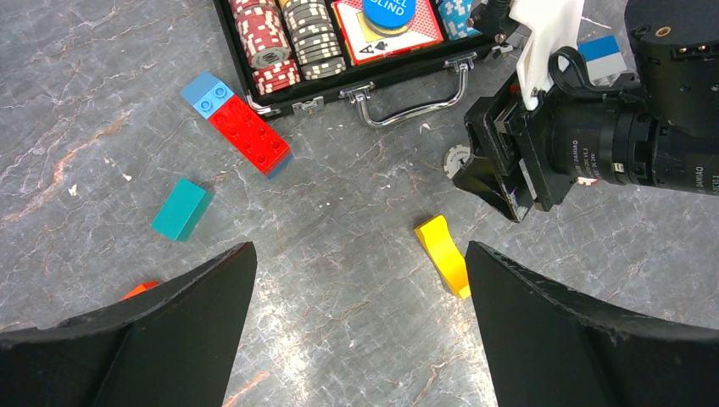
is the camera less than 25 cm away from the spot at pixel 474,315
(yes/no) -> No
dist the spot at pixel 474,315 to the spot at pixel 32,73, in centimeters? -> Roughly 47.1 cm in a straight line.
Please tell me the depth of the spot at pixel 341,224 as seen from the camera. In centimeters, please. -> About 35.0 cm.
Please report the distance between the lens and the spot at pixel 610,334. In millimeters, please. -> That's 63 mm.
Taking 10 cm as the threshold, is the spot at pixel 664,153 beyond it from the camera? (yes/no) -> Yes
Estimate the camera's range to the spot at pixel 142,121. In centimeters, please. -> Maybe 34.2 cm.
